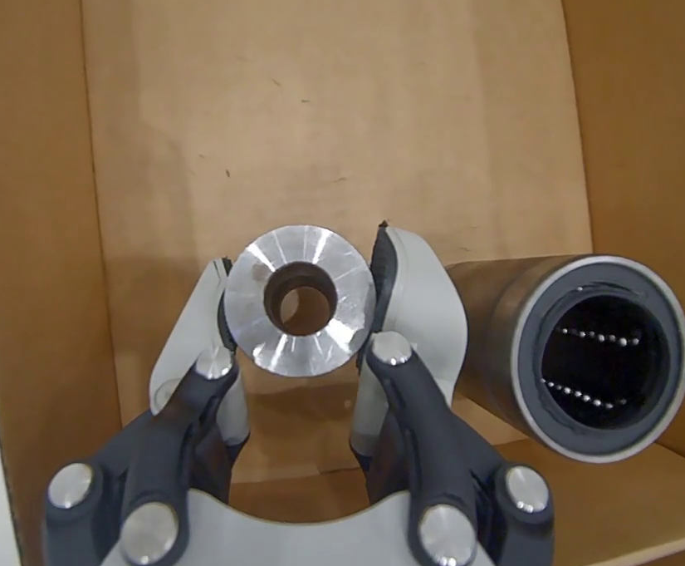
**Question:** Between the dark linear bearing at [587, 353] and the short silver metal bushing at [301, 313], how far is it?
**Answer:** 3.7 inches

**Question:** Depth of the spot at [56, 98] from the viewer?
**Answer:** 4.6 inches

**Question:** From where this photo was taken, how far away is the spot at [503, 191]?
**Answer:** 6.6 inches

